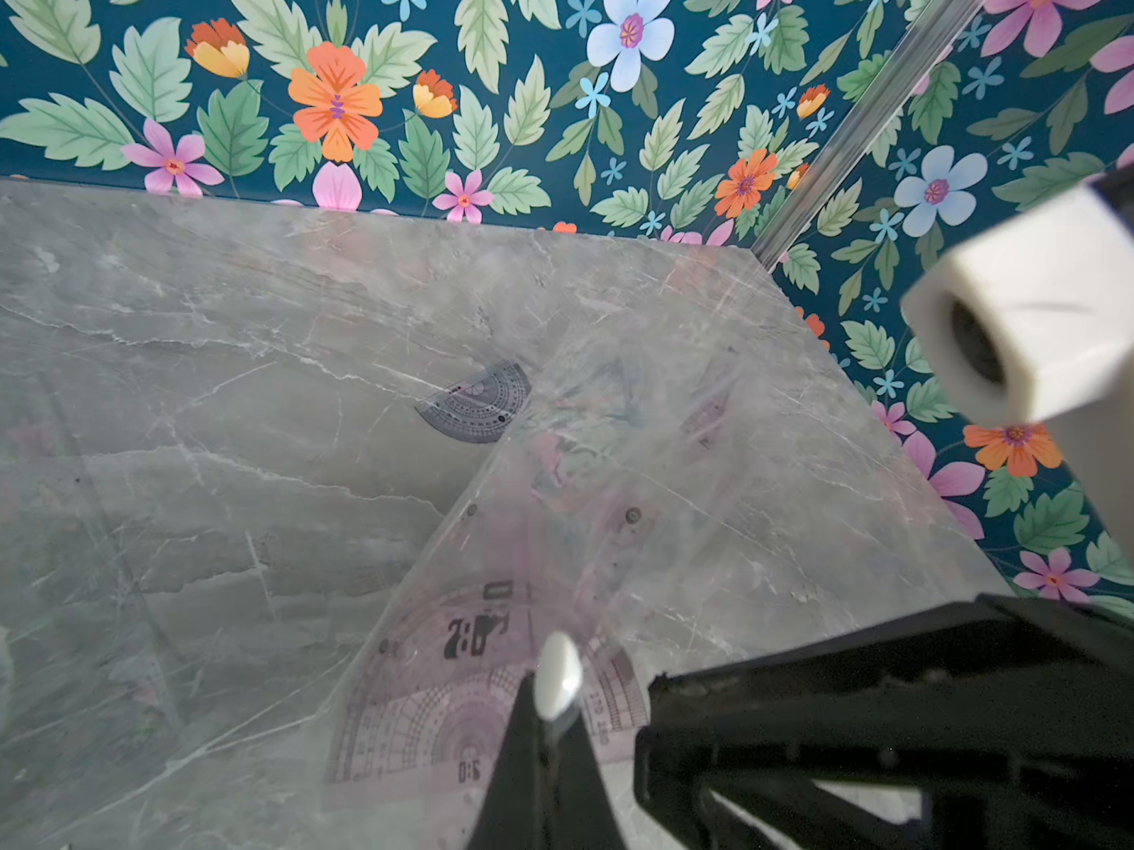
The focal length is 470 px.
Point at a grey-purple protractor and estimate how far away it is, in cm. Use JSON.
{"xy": [480, 405], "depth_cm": 36.7}
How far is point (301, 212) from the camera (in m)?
0.416
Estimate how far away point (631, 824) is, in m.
0.249
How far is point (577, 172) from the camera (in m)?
0.524
